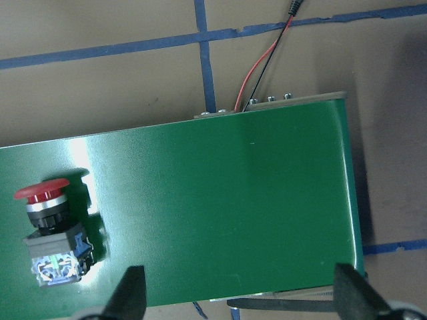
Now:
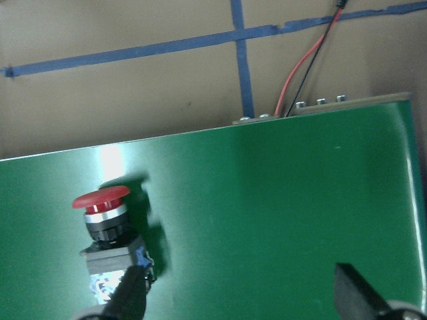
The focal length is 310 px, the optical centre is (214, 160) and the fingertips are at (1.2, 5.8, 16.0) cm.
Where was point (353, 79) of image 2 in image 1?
[303, 78]
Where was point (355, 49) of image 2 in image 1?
[304, 52]
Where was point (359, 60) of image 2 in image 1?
[308, 62]
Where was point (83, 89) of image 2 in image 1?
[54, 84]
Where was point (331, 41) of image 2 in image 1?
[284, 45]
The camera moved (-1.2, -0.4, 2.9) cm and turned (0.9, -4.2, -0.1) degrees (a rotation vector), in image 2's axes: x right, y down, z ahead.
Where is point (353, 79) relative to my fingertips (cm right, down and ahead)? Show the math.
Same point in image 1: (303, 78)
Lens distortion: small
Corrected for the turn = (303, 78) rotated by (-0.9, 4.2, 0.1) degrees = (328, 81)
Shift in x = 328 - 353 = -25 px
Pixels from centre = 328 - 214 = 114 px
Depth = (focal length * move right - pixels from centre * move ahead) / shift = (310 * (-1.2) - 114 * 2.9) / (-25) = (-372 - 330.6) / (-25) = -702.6 / (-25) = 28.1 cm
Right of the camera = (x - centre x) * depth / focal length = (353 - 214) * 28.1 / 310 = 12.6 cm
Down from the camera = (y - centre y) * depth / focal length = (79 - 160) * 28.1 / 310 = -7.3 cm
From the fingertips = (right, down, depth) - fingertips = (12.6, -7.3, 28.1) - (1.2, 5.8, 16.0) = (11.4, -13.1, 12.1) cm
Would closing now pinch that exact spot? no
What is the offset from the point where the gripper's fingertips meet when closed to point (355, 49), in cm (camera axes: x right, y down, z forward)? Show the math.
Same point in image 1: (304, 52)
Lens distortion: small
Corrected for the turn = (304, 52) rotated by (-0.9, 4.2, 0.1) degrees = (329, 55)
Shift in x = 329 - 355 = -26 px
Pixels from centre = 329 - 214 = 115 px
Depth = (focal length * move right - pixels from centre * move ahead) / shift = (310 * (-1.2) - 115 * 2.9) / (-26) = (-372 - 333.5) / (-26) = -705.5 / (-26) = 27.1 cm
Right of the camera = (x - centre x) * depth / focal length = (355 - 214) * 27.1 / 310 = 12.3 cm
Down from the camera = (y - centre y) * depth / focal length = (49 - 160) * 27.1 / 310 = -9.7 cm
From the fingertips = (right, down, depth) - fingertips = (12.3, -9.7, 27.1) - (1.2, 5.8, 16.0) = (11.1, -15.5, 11.1) cm
Would closing now pinch that exact spot? no
